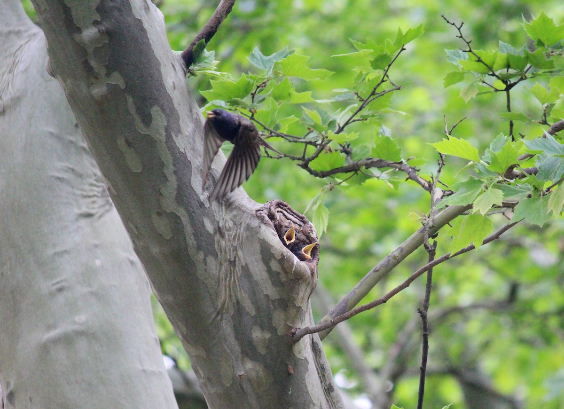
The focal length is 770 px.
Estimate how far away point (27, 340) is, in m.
1.194
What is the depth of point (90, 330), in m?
1.197
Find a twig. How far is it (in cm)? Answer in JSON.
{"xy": [392, 293], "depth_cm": 99.7}
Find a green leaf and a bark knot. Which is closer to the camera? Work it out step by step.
Green leaf: at (300, 68), depth ≈ 121.5 cm
Bark knot: at (295, 236), depth ≈ 106.5 cm
Depths: 106.5 < 121.5
Answer: bark knot
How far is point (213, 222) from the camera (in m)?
1.032
